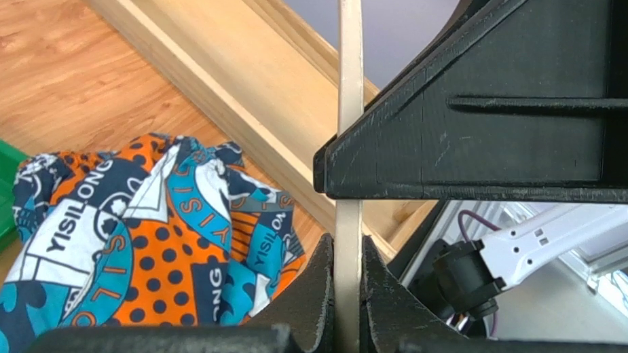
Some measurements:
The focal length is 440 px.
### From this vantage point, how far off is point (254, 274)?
45.7 cm.

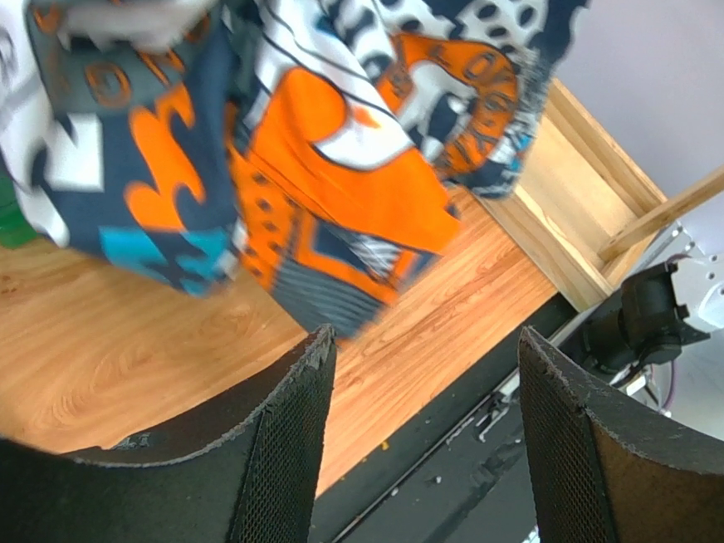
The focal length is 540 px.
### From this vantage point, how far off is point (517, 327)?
59.6 cm.

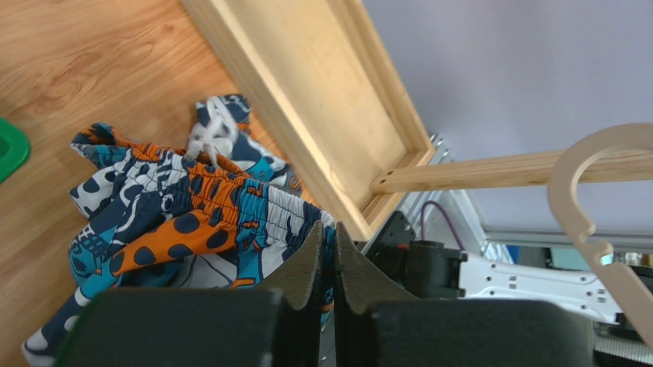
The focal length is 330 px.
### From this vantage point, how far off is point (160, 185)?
22.7 cm.

